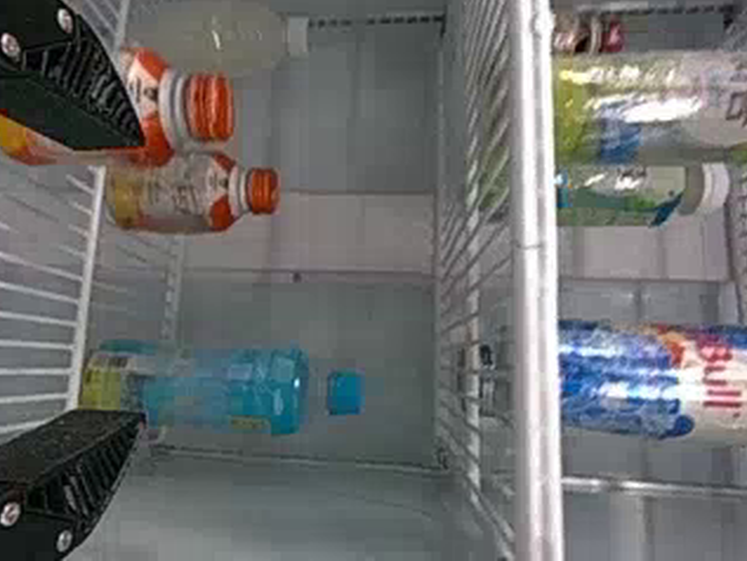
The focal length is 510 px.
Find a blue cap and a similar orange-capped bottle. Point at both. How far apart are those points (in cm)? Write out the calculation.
Blue cap: at (345, 404), depth ~ 36.4 cm
Similar orange-capped bottle: at (192, 196), depth ~ 38.7 cm
Difference across the image ~ 19.0 cm
Depth difference = 38.7 - 36.4 = 2.3 cm
Total distance = sqrt(difference across the image**2 + depth difference**2) = sqrt(19.0**2 + 2.3**2) = 19.1 cm
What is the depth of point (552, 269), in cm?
18.4
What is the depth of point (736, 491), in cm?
43.3
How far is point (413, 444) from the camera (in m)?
0.50
